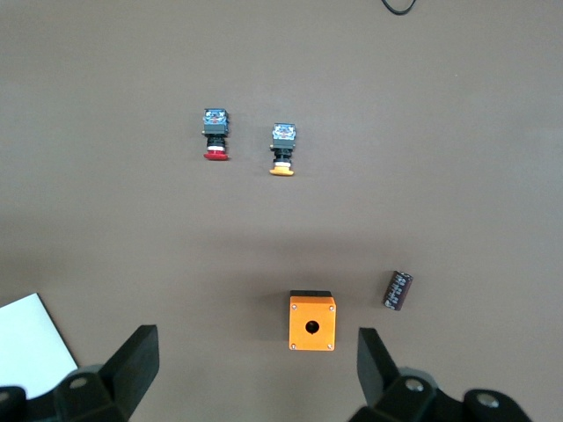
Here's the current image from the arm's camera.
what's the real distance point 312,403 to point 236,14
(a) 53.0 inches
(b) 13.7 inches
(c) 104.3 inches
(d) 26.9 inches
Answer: (d) 26.9 inches
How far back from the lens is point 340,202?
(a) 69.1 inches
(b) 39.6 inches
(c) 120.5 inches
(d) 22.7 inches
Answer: (d) 22.7 inches
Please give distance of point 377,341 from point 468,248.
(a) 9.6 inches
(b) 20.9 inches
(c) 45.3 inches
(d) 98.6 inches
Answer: (b) 20.9 inches
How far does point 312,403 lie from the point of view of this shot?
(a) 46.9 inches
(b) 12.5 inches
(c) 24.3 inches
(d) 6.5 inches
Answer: (c) 24.3 inches
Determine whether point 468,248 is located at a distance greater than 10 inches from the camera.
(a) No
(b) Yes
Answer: (b) Yes
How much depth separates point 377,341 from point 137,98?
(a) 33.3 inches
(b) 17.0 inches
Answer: (b) 17.0 inches
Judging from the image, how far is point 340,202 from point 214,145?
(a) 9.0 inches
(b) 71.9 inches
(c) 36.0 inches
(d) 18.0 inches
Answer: (a) 9.0 inches
